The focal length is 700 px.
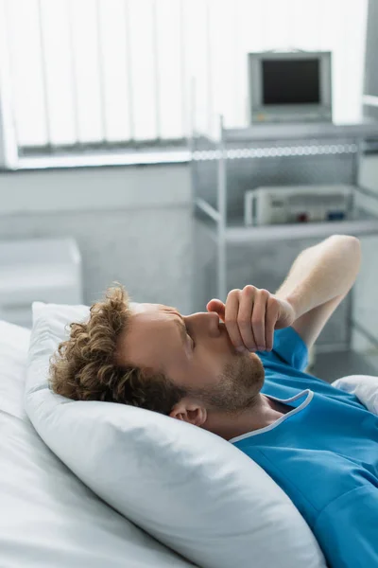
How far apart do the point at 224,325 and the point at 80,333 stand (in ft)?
0.84

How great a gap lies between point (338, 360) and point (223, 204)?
1.01m

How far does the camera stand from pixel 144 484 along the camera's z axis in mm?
879

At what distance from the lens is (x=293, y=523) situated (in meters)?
0.90

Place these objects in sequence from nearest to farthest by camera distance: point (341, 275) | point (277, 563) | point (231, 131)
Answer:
point (277, 563), point (341, 275), point (231, 131)

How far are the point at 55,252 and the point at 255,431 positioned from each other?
1.87m

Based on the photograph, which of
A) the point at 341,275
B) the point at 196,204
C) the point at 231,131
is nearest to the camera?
the point at 341,275

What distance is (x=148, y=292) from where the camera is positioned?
10.1 ft

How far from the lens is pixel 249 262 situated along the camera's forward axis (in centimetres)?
317

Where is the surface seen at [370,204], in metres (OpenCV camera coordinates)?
(0.75, -0.33, 2.88)

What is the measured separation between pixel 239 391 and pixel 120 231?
73.6 inches

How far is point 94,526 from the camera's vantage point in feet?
2.91

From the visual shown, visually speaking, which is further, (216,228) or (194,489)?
(216,228)

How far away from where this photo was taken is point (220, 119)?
2.46 metres

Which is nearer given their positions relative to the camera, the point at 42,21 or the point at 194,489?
the point at 194,489

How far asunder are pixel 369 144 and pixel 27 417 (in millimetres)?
2410

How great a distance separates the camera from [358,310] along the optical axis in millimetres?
3236

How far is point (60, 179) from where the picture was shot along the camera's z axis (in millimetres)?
2859

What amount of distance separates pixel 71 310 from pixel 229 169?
177 centimetres

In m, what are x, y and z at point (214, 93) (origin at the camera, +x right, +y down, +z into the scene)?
(0.11, -0.81, 2.96)

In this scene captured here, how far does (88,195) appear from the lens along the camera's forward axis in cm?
290

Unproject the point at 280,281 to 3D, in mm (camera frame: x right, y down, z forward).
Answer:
(418, -11, 3186)
